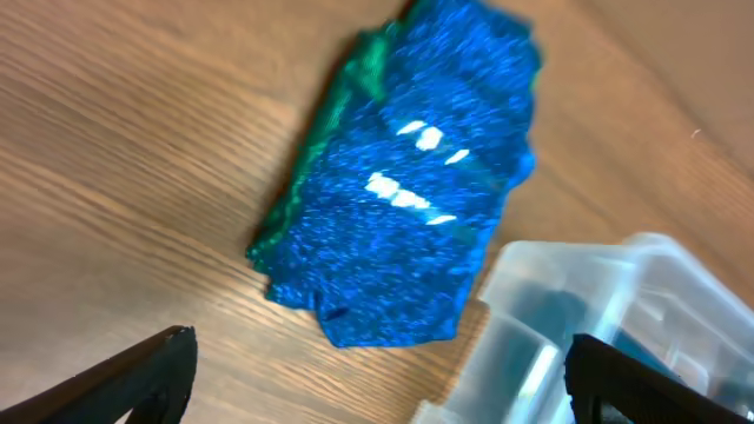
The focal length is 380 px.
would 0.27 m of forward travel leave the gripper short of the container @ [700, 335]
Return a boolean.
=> False
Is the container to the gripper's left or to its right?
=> Right.
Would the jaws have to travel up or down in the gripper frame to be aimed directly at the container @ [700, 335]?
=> Down.
